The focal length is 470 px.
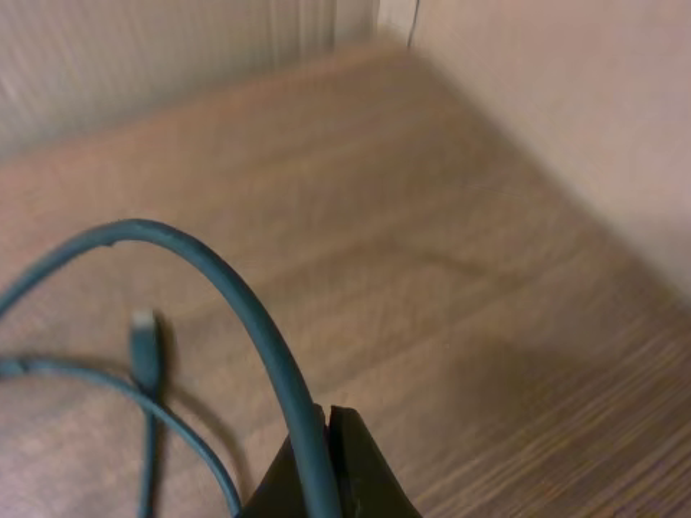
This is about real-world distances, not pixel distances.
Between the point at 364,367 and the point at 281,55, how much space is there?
0.653ft

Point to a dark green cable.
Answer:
(222,281)

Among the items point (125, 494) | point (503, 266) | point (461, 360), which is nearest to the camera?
point (125, 494)

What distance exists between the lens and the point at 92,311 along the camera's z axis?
18.8 cm

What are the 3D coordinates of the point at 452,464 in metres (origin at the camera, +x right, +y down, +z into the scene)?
(0.039, 0.074, 0.169)

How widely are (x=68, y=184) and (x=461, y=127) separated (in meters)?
0.203

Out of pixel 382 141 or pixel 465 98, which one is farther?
pixel 465 98

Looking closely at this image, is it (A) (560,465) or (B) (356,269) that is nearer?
(A) (560,465)

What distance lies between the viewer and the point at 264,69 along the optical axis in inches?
10.80

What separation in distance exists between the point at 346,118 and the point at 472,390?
0.506 feet

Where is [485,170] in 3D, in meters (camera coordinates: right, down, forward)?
(0.072, -0.046, 0.242)

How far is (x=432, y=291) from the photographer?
0.204m

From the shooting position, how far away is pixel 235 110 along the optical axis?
0.252m

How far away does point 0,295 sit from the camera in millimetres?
188

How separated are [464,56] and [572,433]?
20.5 cm

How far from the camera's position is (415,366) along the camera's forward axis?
0.612 feet

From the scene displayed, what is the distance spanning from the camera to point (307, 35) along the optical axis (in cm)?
28.6

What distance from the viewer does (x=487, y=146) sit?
25.1 centimetres
